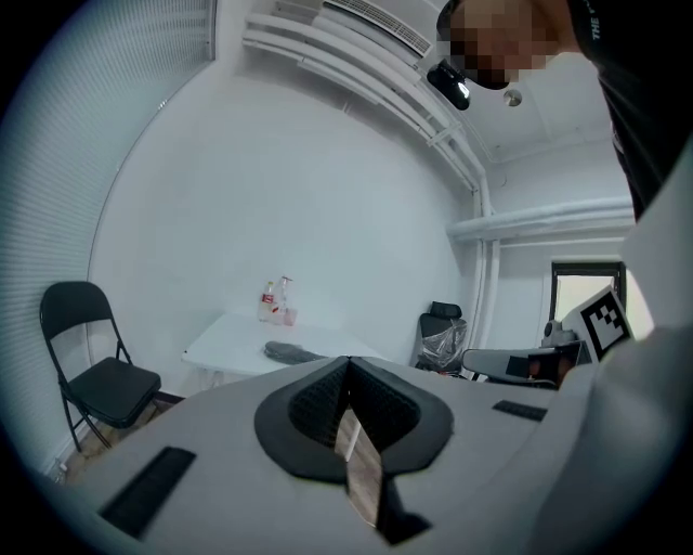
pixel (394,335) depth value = 144.8 cm
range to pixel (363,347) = 87.6 cm
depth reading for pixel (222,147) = 75.3 cm
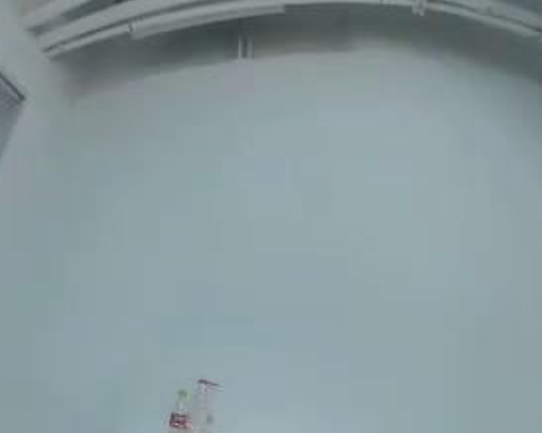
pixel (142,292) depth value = 104.1 cm
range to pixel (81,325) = 97.5 cm
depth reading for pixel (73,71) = 176.2 cm
